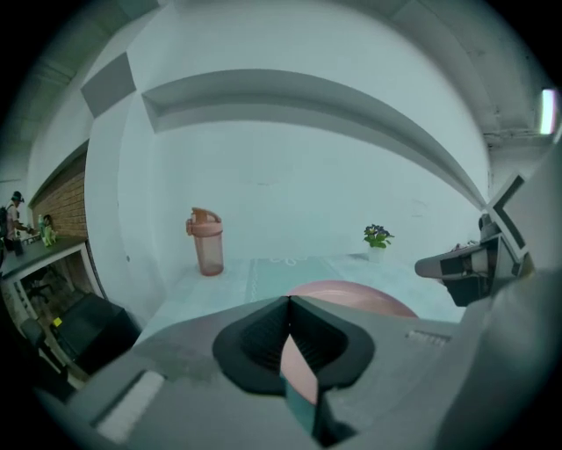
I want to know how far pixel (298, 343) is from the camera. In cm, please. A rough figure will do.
9 cm.
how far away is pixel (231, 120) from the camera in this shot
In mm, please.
475 mm.
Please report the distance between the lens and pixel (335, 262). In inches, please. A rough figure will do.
18 in.
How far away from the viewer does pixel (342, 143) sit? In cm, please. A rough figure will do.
56 cm.
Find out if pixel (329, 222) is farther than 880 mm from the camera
No.
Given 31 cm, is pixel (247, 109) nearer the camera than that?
No.
